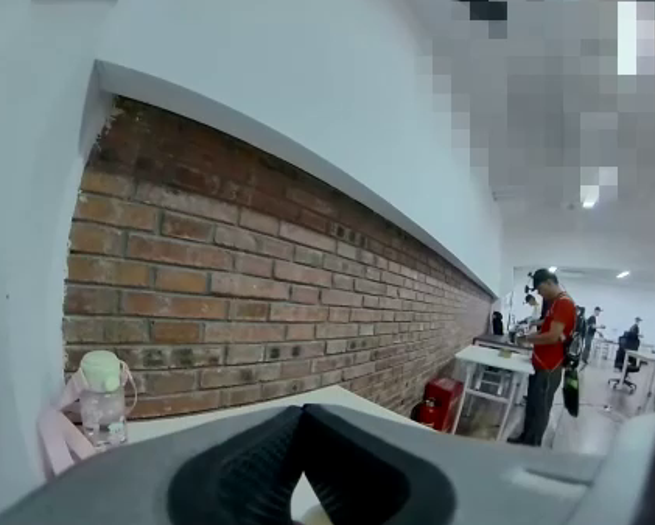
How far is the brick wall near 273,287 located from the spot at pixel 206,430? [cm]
It comes to 56.9 cm.

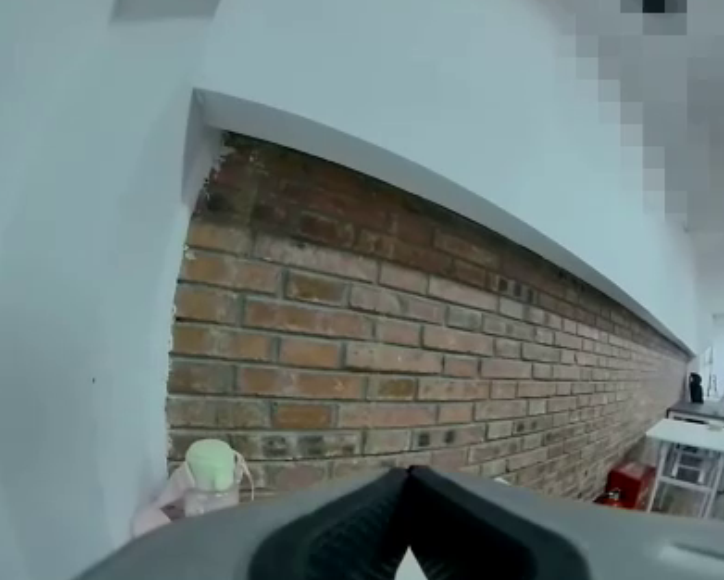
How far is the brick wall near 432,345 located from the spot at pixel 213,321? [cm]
It comes to 43.7 cm.

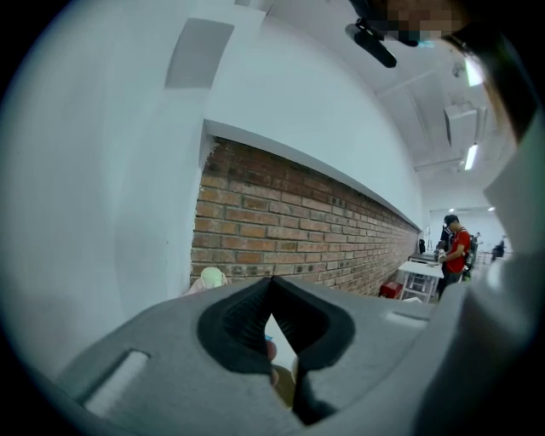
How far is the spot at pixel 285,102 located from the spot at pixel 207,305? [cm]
It comes to 64.0 cm.

